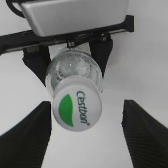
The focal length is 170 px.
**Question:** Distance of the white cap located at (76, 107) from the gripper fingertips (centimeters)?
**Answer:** 1.8 cm

